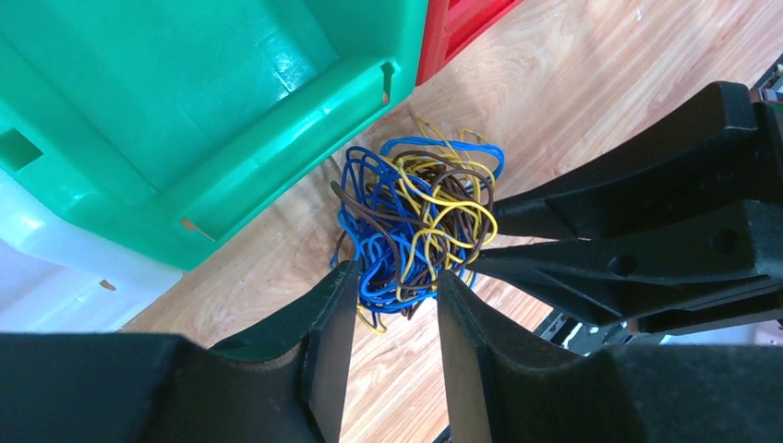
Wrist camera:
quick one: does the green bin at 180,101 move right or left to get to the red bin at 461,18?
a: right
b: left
a: right
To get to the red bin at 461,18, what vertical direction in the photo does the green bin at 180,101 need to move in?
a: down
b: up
b: up
